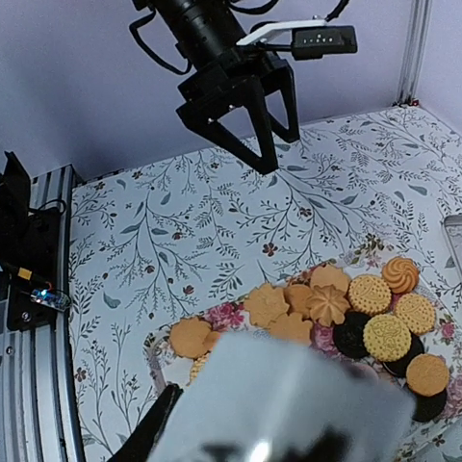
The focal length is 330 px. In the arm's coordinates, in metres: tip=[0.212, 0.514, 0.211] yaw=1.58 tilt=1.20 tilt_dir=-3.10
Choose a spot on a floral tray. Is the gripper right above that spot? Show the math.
Floral tray: pixel (449, 342)
Where the gripper would land: (258, 449)
Gap right in the picture ≈ 0.202 m
Gap up in the picture ≈ 0.077 m
Picture right, in the arm's axes = (cos(yaw), sin(yaw)) = (cos(1.58), sin(1.58)) = (-0.009, 1.000)
Picture up, in the arm's axes = (-sin(yaw), cos(yaw)) = (-1.000, -0.009)
Move = gap right × picture right + gap up × picture up = 0.202 × (-0.009, 1.000) + 0.077 × (-1.000, -0.009) = (-0.079, 0.201) m
Target = tip + move = (0.212, 0.514) + (-0.079, 0.201) = (0.133, 0.715) m
Length of the move = √((-0.079)² + 0.201²) = 0.216 m
Lined up (within 0.02 m)? 0.216 ≥ 0.02, so no
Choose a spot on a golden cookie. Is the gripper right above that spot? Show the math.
Golden cookie: pixel (386, 332)
Where the gripper would land: (258, 449)
Gap right in the picture ≈ 0.123 m
Gap up in the picture ≈ 0.091 m
Picture right, in the arm's axes = (cos(yaw), sin(yaw)) = (cos(1.58), sin(1.58)) = (-0.009, 1.000)
Picture up, in the arm's axes = (-sin(yaw), cos(yaw)) = (-1.000, -0.009)
Move = gap right × picture right + gap up × picture up = 0.123 × (-0.009, 1.000) + 0.091 × (-1.000, -0.009) = (-0.092, 0.122) m
Target = tip + move = (0.212, 0.514) + (-0.092, 0.122) = (0.120, 0.636) m
Length of the move = √((-0.092)² + 0.122²) = 0.153 m
Lined up (within 0.02 m)? 0.153 ≥ 0.02, so no
